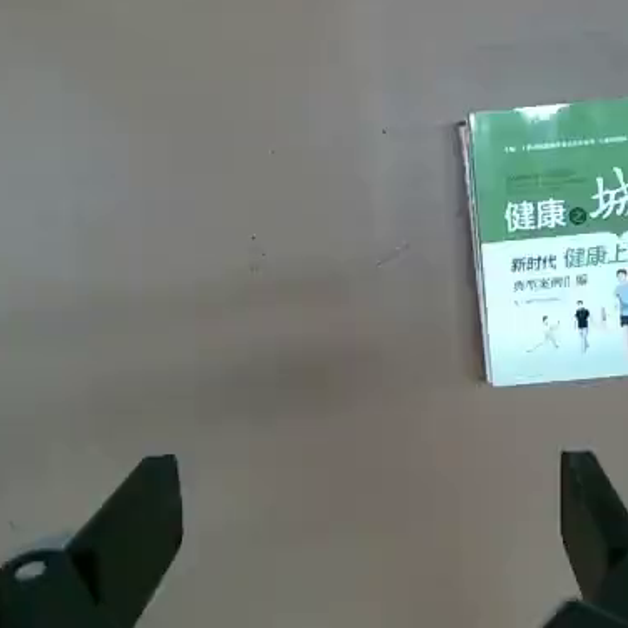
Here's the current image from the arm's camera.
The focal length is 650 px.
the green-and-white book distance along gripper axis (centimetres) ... 40.6
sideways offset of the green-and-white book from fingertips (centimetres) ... 15.0 to the right
